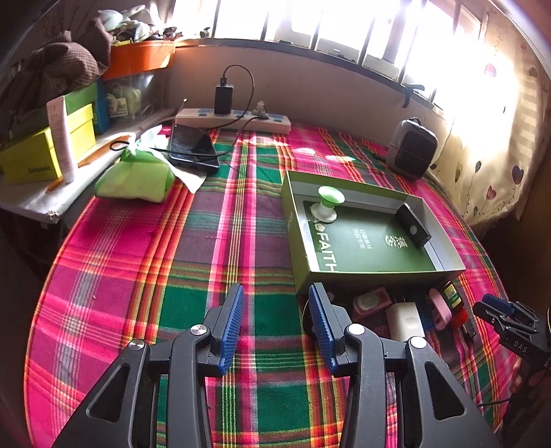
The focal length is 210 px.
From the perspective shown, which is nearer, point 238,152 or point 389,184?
point 238,152

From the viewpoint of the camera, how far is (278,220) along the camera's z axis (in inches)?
9.44

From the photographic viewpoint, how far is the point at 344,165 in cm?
38.3

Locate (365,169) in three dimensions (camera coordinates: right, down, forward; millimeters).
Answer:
(187, -133, 397)

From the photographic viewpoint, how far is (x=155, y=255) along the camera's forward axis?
6.99 inches

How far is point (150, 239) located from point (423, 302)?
29.2 centimetres

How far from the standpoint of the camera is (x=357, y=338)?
71 millimetres

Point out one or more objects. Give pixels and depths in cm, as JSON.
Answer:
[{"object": "phone", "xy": [194, 146], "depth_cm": 28.8}, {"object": "green-and-white knob", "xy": [327, 203], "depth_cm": 23.9}, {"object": "shallow green box", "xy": [293, 220], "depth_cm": 20.3}, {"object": "power strip", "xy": [234, 119], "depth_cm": 39.7}, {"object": "green pouch", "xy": [136, 175], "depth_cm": 18.9}]

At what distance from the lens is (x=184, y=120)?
1.239ft

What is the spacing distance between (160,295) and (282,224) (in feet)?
0.480

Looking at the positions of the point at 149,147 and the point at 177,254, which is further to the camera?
the point at 149,147

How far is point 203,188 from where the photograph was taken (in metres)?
0.255

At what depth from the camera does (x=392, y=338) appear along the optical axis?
0.156 metres

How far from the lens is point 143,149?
0.189m

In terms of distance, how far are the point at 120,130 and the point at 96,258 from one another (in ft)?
1.274

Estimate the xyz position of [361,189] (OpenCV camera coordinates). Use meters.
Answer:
(0.122, -0.064, 0.276)

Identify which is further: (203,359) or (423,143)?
(423,143)

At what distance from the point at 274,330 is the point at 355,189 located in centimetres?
21.5
